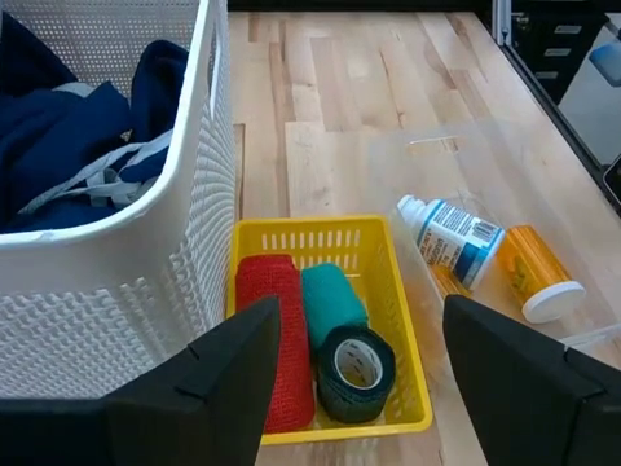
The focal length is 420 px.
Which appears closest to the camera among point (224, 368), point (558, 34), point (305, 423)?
point (224, 368)

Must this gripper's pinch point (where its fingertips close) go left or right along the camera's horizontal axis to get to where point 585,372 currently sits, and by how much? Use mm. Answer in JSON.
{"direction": "right", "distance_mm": 28}

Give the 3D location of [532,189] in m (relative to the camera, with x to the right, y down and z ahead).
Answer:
(0.238, -0.046, 0.438)

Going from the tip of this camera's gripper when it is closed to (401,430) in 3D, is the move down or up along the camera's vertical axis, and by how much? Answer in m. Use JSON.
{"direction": "down", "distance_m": 0.089}

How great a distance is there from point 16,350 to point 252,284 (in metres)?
0.140

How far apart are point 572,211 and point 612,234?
42mm

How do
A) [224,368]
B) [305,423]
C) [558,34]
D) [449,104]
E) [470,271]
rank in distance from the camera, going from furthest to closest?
[558,34] > [449,104] > [470,271] > [305,423] > [224,368]

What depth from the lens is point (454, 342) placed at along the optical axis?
0.316 ft

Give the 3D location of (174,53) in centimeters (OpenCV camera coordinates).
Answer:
(-9.9, -13.0, 30.9)

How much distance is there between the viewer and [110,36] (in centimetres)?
32.9

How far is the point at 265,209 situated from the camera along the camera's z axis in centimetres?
41.4

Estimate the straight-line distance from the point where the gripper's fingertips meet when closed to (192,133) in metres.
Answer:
0.081

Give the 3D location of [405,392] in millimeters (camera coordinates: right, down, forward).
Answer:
(58, 98, 253)

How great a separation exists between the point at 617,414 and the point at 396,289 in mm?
237

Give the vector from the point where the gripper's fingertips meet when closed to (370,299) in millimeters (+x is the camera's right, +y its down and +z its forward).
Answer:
(33, 32, 219)

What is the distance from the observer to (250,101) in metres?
0.523

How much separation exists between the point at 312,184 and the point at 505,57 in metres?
0.397

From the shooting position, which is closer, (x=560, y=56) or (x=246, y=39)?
(x=246, y=39)

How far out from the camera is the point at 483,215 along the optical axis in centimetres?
41.3

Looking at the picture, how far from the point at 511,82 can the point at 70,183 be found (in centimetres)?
55.5

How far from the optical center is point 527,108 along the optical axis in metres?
0.533

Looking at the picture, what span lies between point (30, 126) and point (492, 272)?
1.196 ft

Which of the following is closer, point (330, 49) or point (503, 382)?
point (503, 382)

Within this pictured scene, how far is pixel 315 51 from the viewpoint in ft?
1.981

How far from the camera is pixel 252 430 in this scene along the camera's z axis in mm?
80

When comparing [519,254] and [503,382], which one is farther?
[519,254]

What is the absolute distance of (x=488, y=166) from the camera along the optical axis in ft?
1.510
